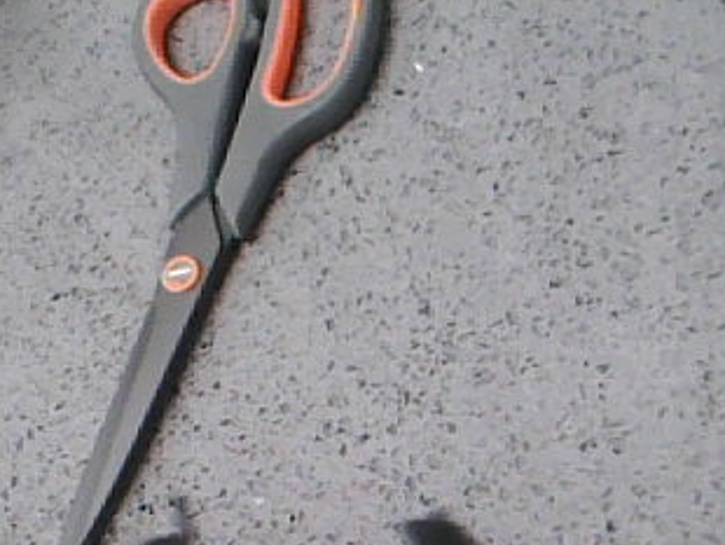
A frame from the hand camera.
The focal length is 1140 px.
Is the surface at (x=457, y=12) nearer the camera than the surface at (x=705, y=419), or is it the reverse?
the surface at (x=705, y=419)

Any idea how far the surface at (x=457, y=12) is from the surface at (x=705, y=419)? A rough figure will do.
approximately 14 cm

distance the surface at (x=146, y=515) and the surface at (x=609, y=57)
A rough figure will do.
approximately 17 cm

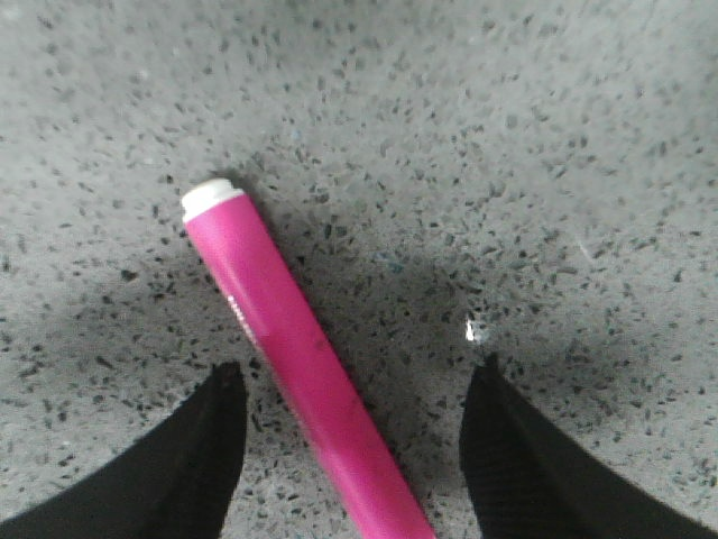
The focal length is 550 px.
Any idea how far the surface at (x=368, y=317) is from the surface at (x=306, y=218)? A rough figure will do.
approximately 3 cm

distance the surface at (x=269, y=184) and the surface at (x=190, y=129)
A rough figure will do.
approximately 2 cm

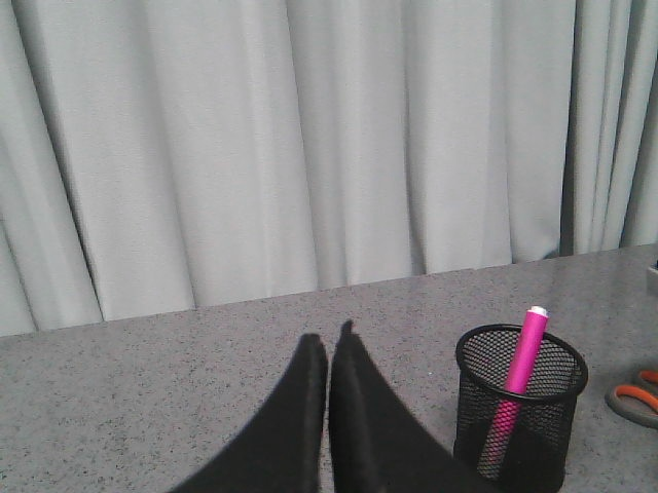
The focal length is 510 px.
Any idea how far the surface at (x=60, y=135) is from the surface at (x=626, y=291)? A rough figure will do.
approximately 69 cm

distance the surface at (x=248, y=155) and the surface at (x=473, y=304)
A rough figure will do.
approximately 33 cm

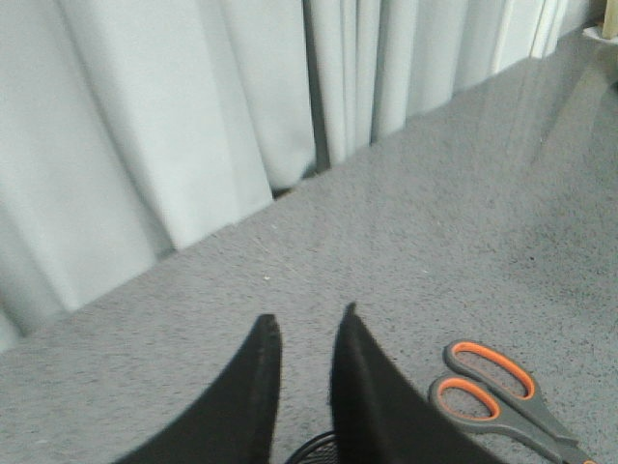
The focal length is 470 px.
Any idea how far the surface at (x=568, y=194) is from the surface at (x=542, y=266)? A rough figure will do.
approximately 14 cm

distance the surface at (x=57, y=447) and the surface at (x=612, y=423)
A rough figure will do.
approximately 40 cm

